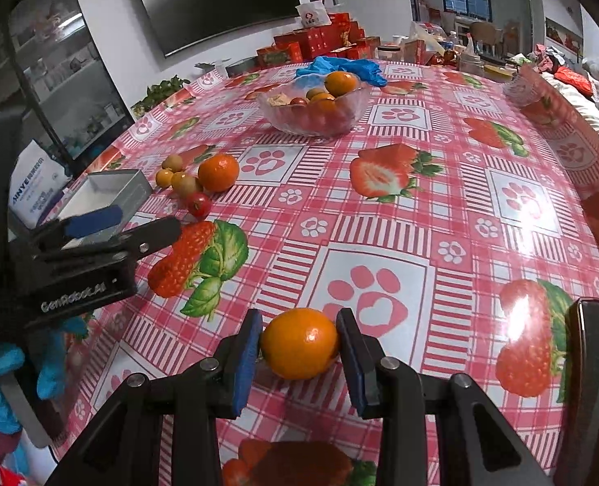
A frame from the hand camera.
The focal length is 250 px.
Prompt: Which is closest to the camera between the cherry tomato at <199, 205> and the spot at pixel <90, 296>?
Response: Closer: the spot at pixel <90, 296>

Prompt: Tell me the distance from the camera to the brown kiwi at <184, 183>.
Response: It's roughly 22.0cm from the lens.

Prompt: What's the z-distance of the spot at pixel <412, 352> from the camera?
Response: Roughly 11.3cm from the viewpoint.

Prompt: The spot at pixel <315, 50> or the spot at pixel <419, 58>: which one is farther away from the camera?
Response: It would be the spot at pixel <315, 50>.

